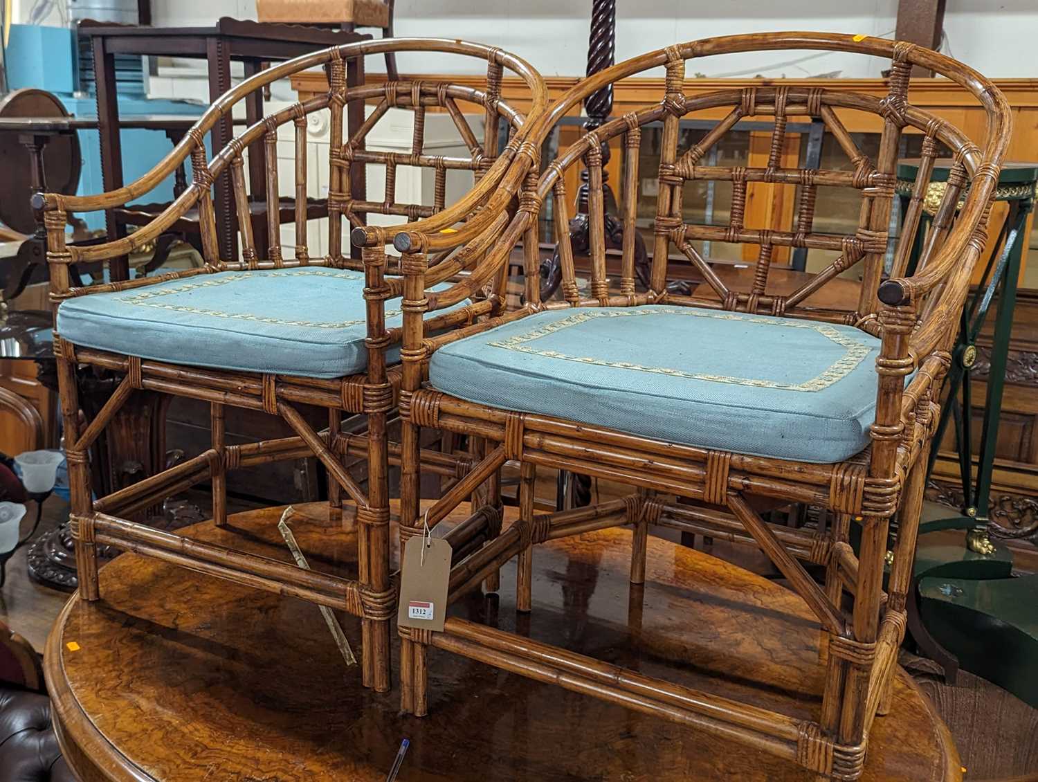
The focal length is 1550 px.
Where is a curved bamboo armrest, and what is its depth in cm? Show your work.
Location: (311, 105)
Edges: (37, 205), (544, 97)
Size in the image = sqrt((544 - 37)^2 + (205 - 97)^2) = 518 px
Physical size: about 66.7 cm
Depth = focal length * physical size / size in the image = 1550 * 66.7 / 518 = 199.6 cm
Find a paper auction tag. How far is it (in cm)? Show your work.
Location: (423, 583)
Edges: (419, 626), (429, 536)
Size in the image = sqrt((429 - 419)^2 + (626 - 536)^2) = 91 px
Physical size: about 9.6 cm
Depth = focal length * physical size / size in the image = 1550 * 9.6 / 91 = 163.5 cm
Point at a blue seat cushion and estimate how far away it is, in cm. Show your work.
Location: (678, 377)
Edges: (432, 358), (874, 393)
Size in the image = sqrt((874 - 432)^2 + (393 - 358)^2) = 443 px
Physical size: about 45.0 cm
Depth = focal length * physical size / size in the image = 1550 * 45.0 / 443 = 157.4 cm
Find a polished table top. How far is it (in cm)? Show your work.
Location: (481, 722)
Edges: (46, 666), (924, 697)
Size in the image = sqrt((924 - 46)^2 + (697 - 666)^2) = 879 px
Physical size: about 101.3 cm
Depth = focal length * physical size / size in the image = 1550 * 101.3 / 879 = 178.6 cm
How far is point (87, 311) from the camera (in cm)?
183.8
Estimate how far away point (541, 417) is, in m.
1.565
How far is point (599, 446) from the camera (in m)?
1.541
